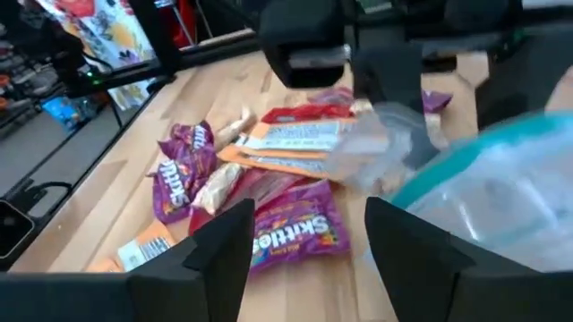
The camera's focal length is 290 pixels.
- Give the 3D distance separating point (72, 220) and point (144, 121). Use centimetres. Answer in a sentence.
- I get 20.1 centimetres.
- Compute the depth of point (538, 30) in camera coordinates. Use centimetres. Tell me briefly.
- Looks like 11.8 centimetres.
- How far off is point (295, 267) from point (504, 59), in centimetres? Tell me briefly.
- Best guess: 16.4 centimetres.
